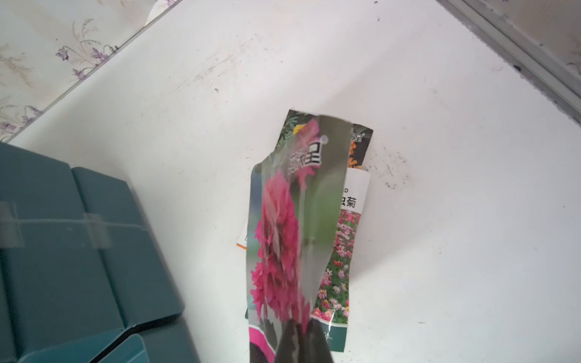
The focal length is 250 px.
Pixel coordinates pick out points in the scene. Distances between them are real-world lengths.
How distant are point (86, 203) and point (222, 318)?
0.20m

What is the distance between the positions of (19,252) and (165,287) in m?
0.14

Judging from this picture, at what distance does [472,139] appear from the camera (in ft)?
0.85

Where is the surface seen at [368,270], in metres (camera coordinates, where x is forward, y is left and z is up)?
(0.252, -0.080, -0.085)

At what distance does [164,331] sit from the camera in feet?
0.87

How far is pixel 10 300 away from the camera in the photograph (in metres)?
0.18

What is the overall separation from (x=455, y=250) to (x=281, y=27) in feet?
1.16

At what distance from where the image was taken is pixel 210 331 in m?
0.28

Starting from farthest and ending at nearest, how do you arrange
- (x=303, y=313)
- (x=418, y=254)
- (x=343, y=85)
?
(x=343, y=85) → (x=418, y=254) → (x=303, y=313)

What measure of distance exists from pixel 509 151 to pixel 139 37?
1.931ft

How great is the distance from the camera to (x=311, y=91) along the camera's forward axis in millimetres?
330

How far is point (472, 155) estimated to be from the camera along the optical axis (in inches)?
10.03

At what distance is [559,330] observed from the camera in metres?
0.20

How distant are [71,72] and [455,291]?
2.353ft

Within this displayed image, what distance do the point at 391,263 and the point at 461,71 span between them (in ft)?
0.70

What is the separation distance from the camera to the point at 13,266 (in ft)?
0.62

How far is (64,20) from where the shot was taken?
0.45 metres

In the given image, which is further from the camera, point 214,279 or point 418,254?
point 214,279

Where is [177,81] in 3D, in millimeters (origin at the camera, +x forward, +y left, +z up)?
(412, 182, 148)

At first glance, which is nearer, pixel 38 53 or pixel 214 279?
pixel 214 279

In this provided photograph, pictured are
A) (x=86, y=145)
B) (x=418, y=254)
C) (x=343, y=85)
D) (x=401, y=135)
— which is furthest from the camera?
(x=86, y=145)

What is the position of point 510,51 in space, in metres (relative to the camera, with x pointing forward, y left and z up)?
(0.283, -0.249, 0.137)

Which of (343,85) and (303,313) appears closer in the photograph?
(303,313)
